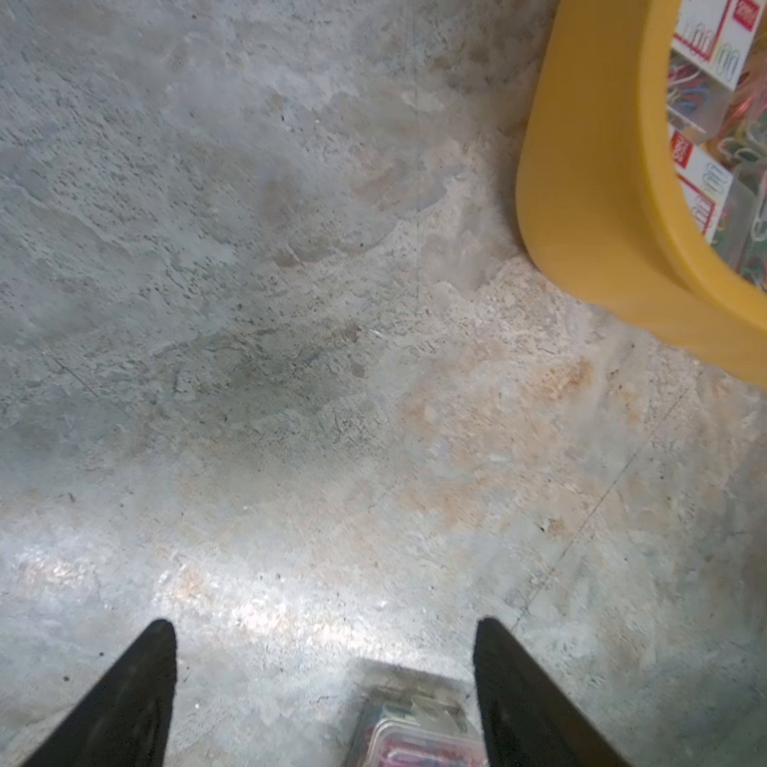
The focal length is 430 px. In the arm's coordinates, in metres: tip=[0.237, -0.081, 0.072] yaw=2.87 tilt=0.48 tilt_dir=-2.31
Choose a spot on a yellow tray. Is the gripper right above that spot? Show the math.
Yellow tray: pixel (614, 241)
Where the gripper would land: (282, 530)
Offset right in the image ≈ 0.084 m
Offset up in the image ≈ 0.088 m
Image right, in the arm's axes = (cos(yaw), sin(yaw)) = (cos(2.87), sin(2.87)) = (-0.963, 0.268)
Image up, in the arm's axes = (-sin(yaw), cos(yaw)) = (-0.268, -0.963)
Move = offset right × image right + offset up × image up = 0.084 × (-0.963, 0.268) + 0.088 × (-0.268, -0.963) = (-0.104, -0.062) m
New position = tip + move = (0.237, -0.081) + (-0.104, -0.062) = (0.133, -0.143) m
Length of the move = √((-0.104)² + (-0.062)²) = 0.121 m
Lined up (within 0.02 m)? 0.121 ≥ 0.02, so no
